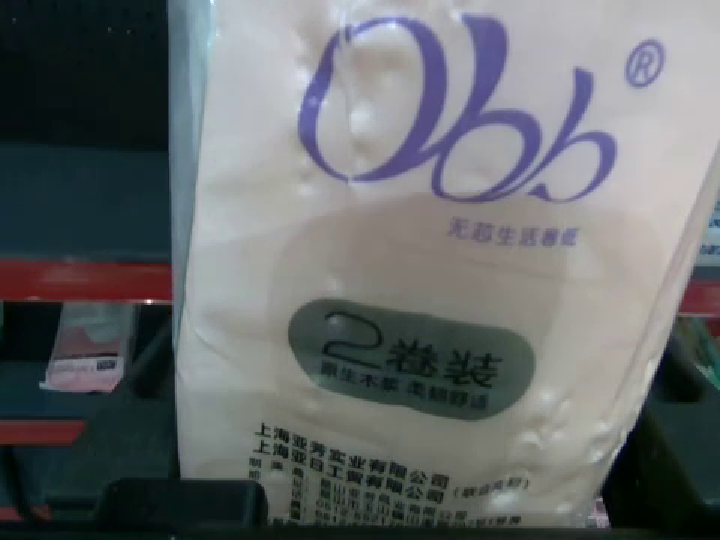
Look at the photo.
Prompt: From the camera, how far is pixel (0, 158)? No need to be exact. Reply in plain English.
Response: Pixel (0, 158) appears at a camera distance of 47 centimeters.

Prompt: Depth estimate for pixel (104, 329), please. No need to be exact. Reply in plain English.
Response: Relative to the camera, pixel (104, 329) sits at a depth of 79 centimeters.

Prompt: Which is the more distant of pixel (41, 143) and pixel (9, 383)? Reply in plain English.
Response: Between pixel (41, 143) and pixel (9, 383), the greater distance from the camera belongs to pixel (9, 383).

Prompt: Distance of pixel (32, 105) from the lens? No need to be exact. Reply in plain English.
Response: The camera is separated from pixel (32, 105) by 46 centimeters.

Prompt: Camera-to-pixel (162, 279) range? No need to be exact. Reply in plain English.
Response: The z-distance from the camera to pixel (162, 279) is 43 centimeters.

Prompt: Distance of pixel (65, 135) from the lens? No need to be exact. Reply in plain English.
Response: By my estimate, pixel (65, 135) is 49 centimeters from the camera.

